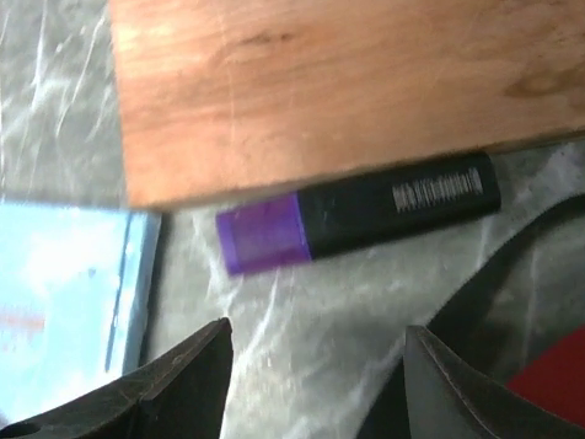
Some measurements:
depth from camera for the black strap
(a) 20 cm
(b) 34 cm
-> a
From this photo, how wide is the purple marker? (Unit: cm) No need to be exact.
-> 3 cm
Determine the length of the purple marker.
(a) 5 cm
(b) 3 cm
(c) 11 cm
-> c
